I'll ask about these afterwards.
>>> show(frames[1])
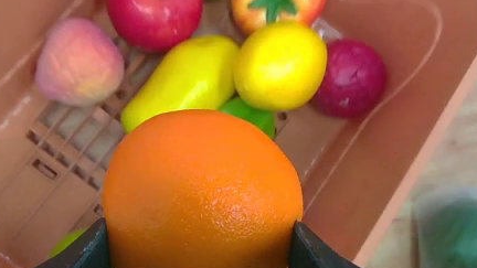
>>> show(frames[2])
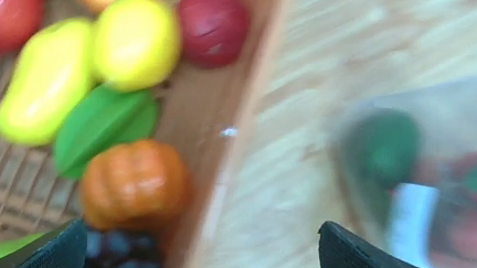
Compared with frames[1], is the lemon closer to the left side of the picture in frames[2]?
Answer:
yes
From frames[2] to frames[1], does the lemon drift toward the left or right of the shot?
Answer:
right
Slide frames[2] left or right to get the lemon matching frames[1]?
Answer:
right
